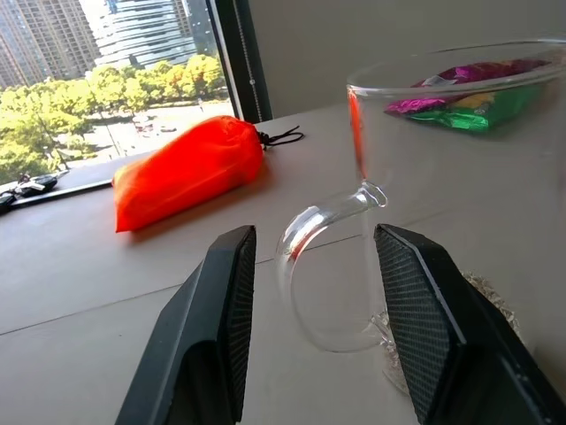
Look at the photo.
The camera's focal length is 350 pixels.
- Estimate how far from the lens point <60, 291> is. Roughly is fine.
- 27 cm
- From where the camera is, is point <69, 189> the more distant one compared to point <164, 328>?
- yep
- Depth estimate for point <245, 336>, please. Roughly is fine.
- 7 cm
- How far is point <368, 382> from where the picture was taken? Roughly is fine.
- 15 cm
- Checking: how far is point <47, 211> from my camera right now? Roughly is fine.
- 46 cm
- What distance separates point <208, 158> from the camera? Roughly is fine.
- 33 cm
